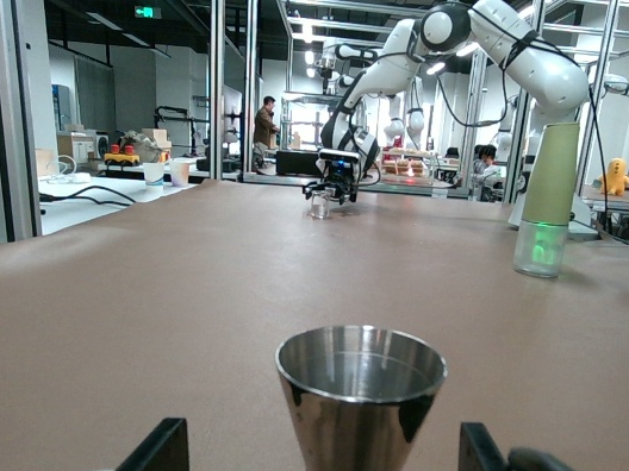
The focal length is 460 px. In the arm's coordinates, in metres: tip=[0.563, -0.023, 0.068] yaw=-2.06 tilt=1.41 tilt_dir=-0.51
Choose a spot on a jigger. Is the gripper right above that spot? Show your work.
Jigger: pixel (361, 384)
Going straight down, the gripper lands at: (323, 444)
Gap right in the picture ≈ 0.011 m
Gap up in the picture ≈ -0.012 m, after correcting for the viewing angle (in raw pixels, the point is above the landing spot)
Picture right, in the arm's axes = (cos(yaw), sin(yaw)) = (cos(-2.06), sin(-2.06)) = (-0.470, -0.883)
Picture up, in the arm's axes = (-sin(yaw), cos(yaw)) = (0.883, -0.470)
Move = gap right × picture right + gap up × picture up = 0.011 × (-0.470, -0.883) + (-0.012) × (0.883, -0.470) = (-0.016, -0.004) m
New position = tip + move = (0.563, -0.023) + (-0.016, -0.004) = (0.547, -0.027) m
Length of the move = √((-0.016)² + (-0.004)²) = 0.016 m
Lined up (within 0.02 m)? 0.016 < 0.02, so yes
